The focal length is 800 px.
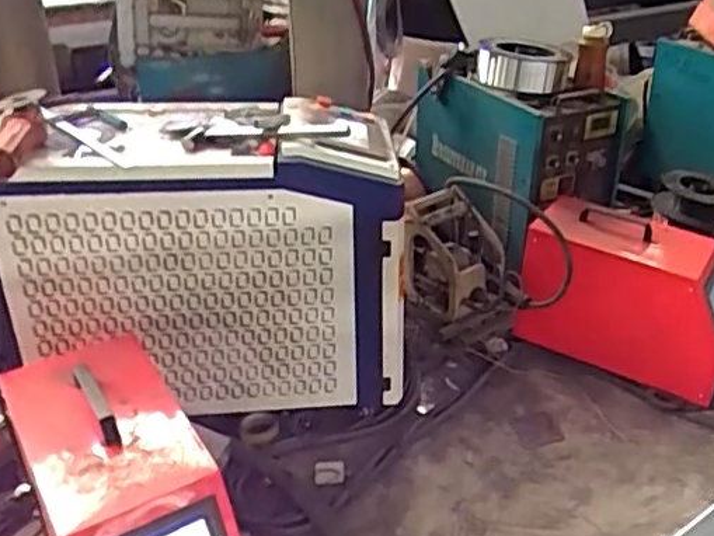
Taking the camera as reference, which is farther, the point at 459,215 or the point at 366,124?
the point at 459,215

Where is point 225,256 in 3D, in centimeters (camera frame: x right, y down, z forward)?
(-27.1, -2.5, 171.0)

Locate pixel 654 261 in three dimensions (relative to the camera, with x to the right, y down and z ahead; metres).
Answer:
(0.782, -0.016, 2.027)

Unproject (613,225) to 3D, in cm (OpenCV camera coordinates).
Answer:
(69.1, -11.5, 208.8)

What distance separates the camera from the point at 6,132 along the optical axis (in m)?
1.58

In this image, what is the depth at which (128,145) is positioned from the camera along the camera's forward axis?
5.625 ft

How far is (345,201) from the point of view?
66.15 inches

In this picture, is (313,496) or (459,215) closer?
(313,496)

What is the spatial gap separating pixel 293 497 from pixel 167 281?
1.832 feet

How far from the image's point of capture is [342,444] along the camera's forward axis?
1.95 metres

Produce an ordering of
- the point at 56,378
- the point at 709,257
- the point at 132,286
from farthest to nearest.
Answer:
the point at 709,257
the point at 132,286
the point at 56,378

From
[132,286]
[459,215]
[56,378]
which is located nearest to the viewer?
[56,378]

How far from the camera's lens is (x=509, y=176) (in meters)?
2.59

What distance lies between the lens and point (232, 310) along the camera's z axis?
1.78 metres

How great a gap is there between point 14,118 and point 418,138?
1539 millimetres

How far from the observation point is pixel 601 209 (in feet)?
7.05

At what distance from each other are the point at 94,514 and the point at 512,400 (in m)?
1.14

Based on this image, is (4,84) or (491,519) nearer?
(491,519)

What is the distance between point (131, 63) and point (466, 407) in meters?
1.40

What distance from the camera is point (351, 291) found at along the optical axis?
5.958 feet

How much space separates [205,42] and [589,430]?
162.7 centimetres

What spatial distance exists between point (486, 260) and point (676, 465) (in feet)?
2.43

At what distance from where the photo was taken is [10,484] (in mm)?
1865
